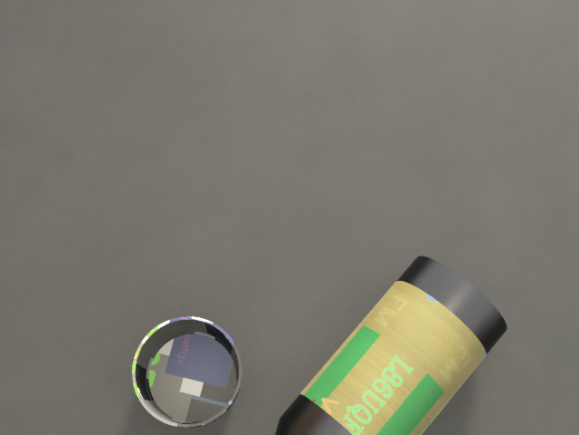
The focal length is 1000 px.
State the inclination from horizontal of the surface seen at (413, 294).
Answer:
38°
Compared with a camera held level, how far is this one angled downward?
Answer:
76°
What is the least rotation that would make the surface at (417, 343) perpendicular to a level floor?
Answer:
87°
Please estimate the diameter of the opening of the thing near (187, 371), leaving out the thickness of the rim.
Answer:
45 mm
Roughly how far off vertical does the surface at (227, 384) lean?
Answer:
90°
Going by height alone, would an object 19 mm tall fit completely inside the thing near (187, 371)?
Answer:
yes
